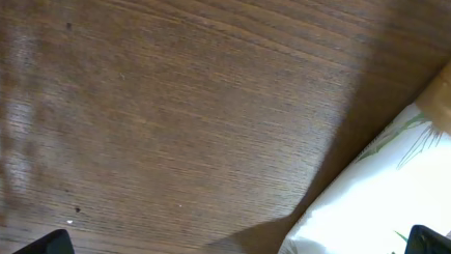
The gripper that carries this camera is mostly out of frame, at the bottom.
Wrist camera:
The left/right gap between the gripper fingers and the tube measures 8.6 cm right.
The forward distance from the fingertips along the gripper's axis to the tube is 5.6 cm.
